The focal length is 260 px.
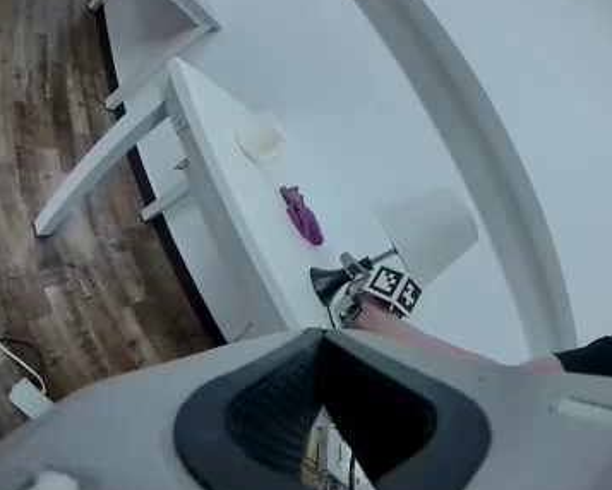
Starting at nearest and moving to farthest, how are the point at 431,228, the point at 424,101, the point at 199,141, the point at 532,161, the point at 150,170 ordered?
1. the point at 199,141
2. the point at 431,228
3. the point at 532,161
4. the point at 424,101
5. the point at 150,170

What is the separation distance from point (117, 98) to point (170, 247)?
2.753 feet

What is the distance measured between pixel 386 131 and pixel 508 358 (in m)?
1.10

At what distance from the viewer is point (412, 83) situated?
81.1 centimetres

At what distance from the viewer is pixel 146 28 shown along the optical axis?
0.98 m

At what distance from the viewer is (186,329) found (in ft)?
3.59

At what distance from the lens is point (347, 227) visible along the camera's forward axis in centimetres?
97.0

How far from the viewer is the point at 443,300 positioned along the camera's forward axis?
0.94m

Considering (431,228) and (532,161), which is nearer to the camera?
(431,228)

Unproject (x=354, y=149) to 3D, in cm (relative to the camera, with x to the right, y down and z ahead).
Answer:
(17.9, -35.2, 91.0)

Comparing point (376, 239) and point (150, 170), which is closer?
point (376, 239)

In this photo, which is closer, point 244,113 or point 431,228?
point 431,228

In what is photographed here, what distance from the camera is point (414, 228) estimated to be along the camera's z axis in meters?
0.50

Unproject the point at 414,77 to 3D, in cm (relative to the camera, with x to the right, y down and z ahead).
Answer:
(40.9, -62.3, 80.5)

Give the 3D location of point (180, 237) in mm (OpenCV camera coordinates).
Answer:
(-571, -24, 1135)

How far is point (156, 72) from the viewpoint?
1016 millimetres

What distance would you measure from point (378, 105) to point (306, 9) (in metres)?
0.55

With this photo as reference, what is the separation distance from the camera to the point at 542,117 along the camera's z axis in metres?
0.61

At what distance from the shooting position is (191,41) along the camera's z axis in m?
0.94

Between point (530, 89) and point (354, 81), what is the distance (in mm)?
649

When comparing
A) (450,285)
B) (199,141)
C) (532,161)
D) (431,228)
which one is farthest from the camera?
(450,285)

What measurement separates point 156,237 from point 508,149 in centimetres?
148.8

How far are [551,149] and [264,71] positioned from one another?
1.13 metres
